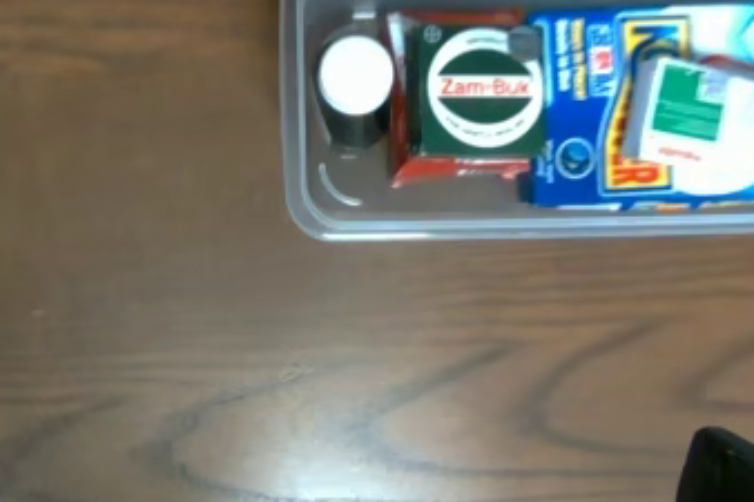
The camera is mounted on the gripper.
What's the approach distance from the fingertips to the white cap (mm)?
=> 213 millimetres
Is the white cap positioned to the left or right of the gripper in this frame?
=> right
